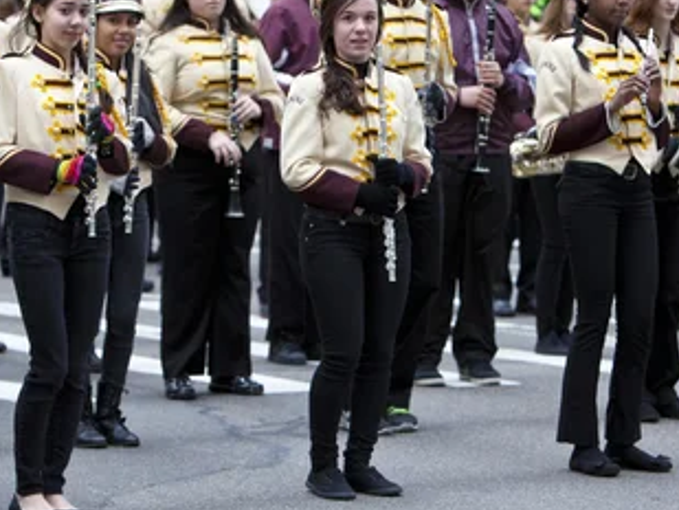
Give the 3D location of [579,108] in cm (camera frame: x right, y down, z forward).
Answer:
(97, -59, 1034)

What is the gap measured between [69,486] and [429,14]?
3353 millimetres

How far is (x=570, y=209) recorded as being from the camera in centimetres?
1027

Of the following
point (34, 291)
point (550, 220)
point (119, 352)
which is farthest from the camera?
point (550, 220)

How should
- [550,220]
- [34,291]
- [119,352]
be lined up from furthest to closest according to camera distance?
[550,220] > [119,352] > [34,291]

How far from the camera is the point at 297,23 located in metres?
13.9

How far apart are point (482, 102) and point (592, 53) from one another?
2112 millimetres

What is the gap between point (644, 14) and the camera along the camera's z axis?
36.2ft

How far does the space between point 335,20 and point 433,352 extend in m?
3.44

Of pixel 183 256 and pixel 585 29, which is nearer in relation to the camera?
pixel 585 29

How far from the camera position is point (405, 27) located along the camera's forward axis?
12074 mm

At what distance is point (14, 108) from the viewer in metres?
9.24

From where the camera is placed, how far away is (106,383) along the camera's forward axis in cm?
1094

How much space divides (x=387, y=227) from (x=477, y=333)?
340 centimetres

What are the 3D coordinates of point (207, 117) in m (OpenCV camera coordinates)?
(-0.64, -0.66, 12.29)

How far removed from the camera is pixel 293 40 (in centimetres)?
1392

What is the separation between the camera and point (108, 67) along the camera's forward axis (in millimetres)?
9815

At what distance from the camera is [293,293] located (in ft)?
45.4

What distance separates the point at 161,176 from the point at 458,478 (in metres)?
2.94

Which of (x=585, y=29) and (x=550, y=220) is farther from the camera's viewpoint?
(x=550, y=220)

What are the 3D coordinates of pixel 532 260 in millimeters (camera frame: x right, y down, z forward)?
(1253, 36, 16525)

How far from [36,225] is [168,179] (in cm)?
334

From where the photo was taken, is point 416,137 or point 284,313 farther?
point 284,313
